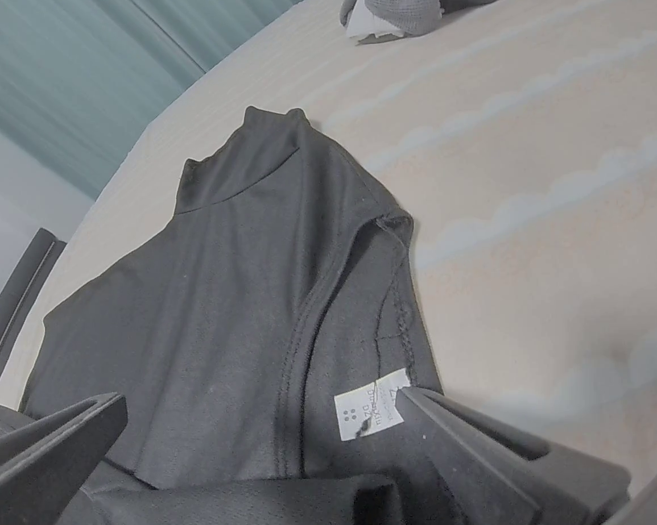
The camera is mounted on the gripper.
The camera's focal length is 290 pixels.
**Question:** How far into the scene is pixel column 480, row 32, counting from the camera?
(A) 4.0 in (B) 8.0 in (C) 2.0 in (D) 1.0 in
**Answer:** (B)

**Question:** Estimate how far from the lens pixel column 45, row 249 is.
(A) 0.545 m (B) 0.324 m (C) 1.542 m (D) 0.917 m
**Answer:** (C)

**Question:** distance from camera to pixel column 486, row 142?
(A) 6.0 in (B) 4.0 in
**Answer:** (A)

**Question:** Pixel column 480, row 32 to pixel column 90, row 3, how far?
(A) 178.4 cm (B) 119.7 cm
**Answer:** (A)

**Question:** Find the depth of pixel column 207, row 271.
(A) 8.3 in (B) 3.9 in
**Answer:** (A)

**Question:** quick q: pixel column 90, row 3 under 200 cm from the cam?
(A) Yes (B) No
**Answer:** (A)

